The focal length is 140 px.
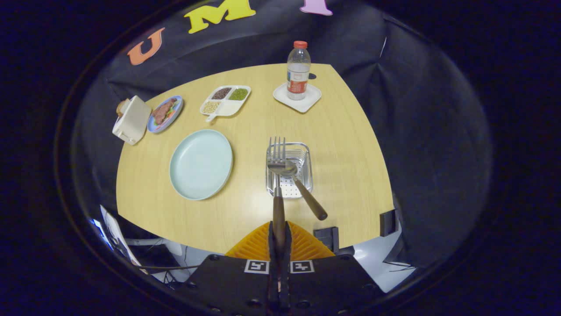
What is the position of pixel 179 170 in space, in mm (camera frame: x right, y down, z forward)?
(-304, 30, 326)

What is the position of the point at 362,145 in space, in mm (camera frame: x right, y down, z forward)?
(224, -49, 359)

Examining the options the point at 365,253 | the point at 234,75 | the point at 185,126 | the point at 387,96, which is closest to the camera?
the point at 185,126

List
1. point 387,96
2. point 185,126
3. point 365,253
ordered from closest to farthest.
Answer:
1. point 185,126
2. point 387,96
3. point 365,253

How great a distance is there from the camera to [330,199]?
305 mm

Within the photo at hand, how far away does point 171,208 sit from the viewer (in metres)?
0.29

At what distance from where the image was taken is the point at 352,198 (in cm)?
30.4

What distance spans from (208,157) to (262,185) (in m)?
0.17

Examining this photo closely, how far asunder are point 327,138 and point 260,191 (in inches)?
9.12

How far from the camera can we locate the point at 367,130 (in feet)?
1.24

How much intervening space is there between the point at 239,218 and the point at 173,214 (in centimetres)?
21.8

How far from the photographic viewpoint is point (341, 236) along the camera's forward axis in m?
0.27

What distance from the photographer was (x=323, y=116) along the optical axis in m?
0.40

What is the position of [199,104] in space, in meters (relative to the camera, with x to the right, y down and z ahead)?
(-0.330, -0.252, 0.436)

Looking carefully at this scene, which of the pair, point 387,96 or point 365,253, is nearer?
point 387,96

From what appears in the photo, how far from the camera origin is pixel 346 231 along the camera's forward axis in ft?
0.89

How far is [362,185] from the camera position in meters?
0.32

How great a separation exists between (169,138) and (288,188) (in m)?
0.46

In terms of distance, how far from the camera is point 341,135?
14.61 inches

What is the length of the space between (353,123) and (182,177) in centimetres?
54.0

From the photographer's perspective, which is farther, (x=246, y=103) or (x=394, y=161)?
(x=394, y=161)

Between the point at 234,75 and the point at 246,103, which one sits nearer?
the point at 246,103

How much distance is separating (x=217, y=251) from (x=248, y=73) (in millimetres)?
760
